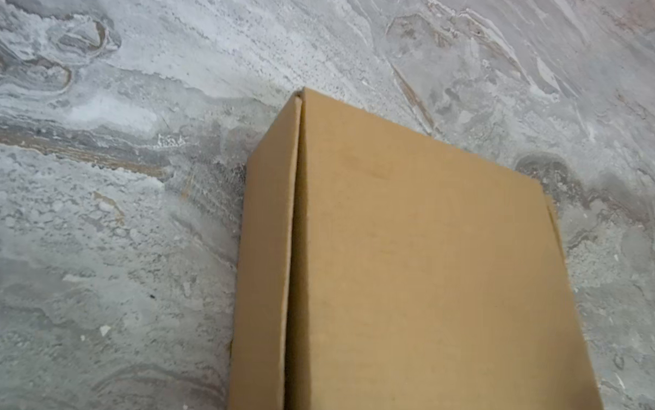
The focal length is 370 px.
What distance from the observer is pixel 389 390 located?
107 millimetres

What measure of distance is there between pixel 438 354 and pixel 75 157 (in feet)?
0.497

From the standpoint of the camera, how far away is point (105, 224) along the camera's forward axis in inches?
5.27

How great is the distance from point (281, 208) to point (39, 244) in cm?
9.0

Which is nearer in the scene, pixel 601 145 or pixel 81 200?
pixel 81 200

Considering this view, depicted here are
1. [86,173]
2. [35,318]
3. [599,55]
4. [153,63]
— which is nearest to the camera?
[35,318]

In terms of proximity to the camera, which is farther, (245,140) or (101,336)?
(245,140)

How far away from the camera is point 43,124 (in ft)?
0.436

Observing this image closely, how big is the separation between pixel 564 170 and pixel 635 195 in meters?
0.113

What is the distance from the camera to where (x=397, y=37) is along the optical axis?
0.886 feet

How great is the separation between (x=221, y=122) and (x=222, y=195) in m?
0.035

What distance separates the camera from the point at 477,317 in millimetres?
141

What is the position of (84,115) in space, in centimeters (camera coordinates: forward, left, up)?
(14.3, 10.1, 3.5)

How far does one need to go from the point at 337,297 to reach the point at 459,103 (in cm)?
21.8

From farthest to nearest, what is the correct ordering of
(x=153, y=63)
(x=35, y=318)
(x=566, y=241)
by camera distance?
(x=566, y=241) > (x=153, y=63) > (x=35, y=318)

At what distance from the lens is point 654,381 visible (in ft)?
1.042

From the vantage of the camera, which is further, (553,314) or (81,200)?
(553,314)

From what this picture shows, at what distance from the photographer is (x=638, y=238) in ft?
1.226

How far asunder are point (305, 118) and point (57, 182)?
0.320 ft

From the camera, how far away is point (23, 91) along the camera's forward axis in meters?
0.133

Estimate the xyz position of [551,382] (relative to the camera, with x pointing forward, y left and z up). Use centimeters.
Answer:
(15.0, -8.6, -6.5)

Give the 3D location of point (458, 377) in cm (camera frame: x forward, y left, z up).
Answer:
(12.5, -4.3, -5.4)

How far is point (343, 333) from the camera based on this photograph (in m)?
0.106
